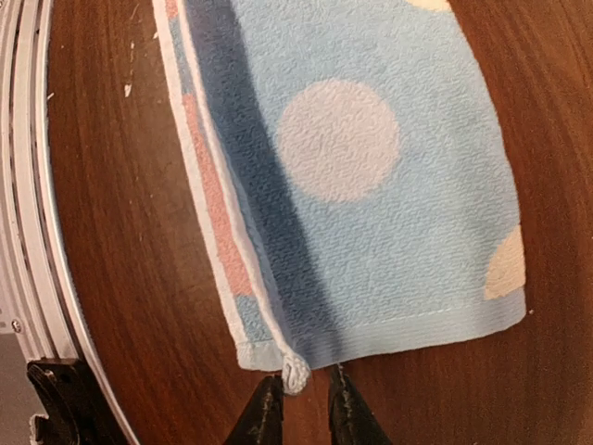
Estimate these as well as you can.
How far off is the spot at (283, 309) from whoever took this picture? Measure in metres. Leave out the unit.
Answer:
0.118
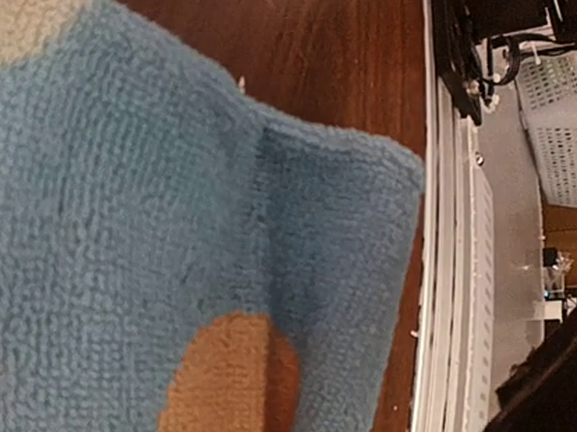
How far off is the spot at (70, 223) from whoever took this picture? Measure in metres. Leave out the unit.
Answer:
0.054
